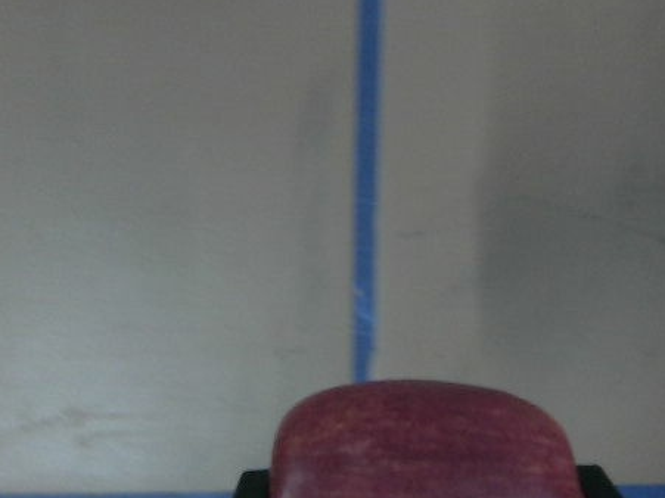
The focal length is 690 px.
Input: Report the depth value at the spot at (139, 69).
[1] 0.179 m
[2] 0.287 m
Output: 2
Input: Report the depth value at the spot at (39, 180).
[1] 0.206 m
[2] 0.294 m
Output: 2
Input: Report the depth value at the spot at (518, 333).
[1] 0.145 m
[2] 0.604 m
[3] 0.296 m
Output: 3
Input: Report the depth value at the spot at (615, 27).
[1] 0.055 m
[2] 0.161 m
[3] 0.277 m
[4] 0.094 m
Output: 3
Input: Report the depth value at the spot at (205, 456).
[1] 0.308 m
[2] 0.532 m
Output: 1
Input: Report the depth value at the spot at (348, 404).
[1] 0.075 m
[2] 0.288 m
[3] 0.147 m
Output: 3
